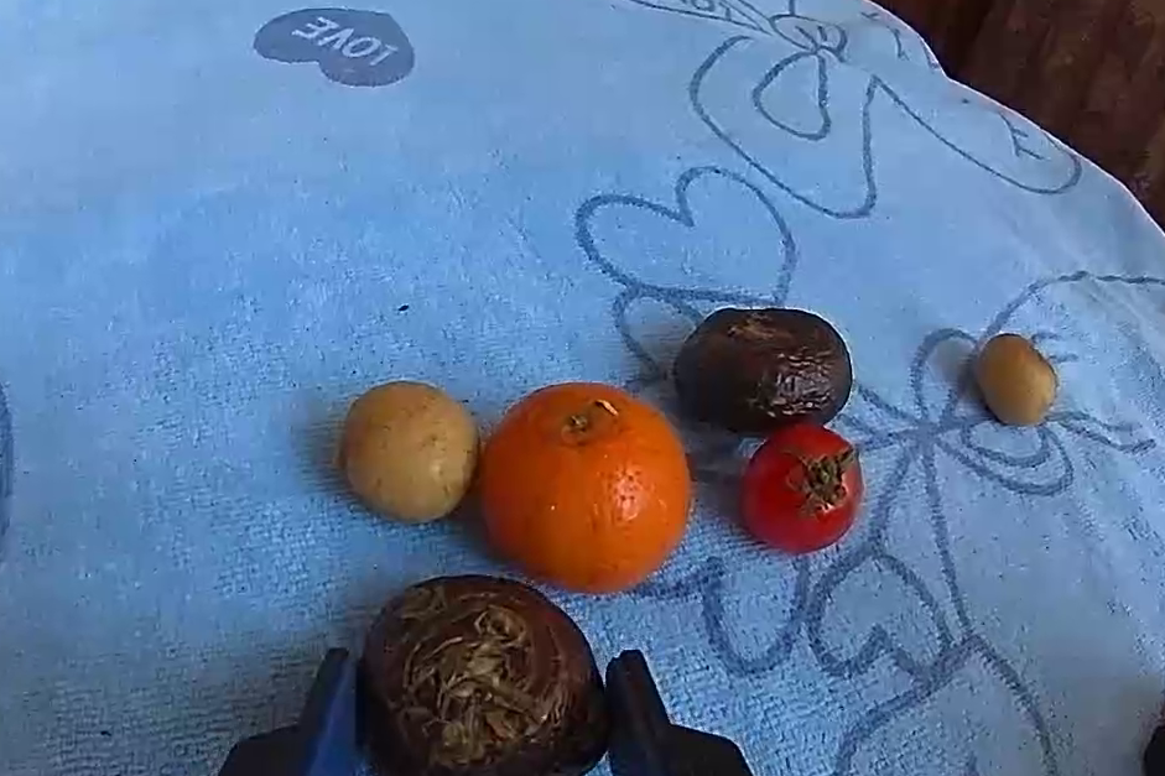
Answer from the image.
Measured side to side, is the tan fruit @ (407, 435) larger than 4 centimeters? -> nope
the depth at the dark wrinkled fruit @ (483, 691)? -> 11 centimeters
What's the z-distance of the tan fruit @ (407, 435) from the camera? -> 13 centimeters
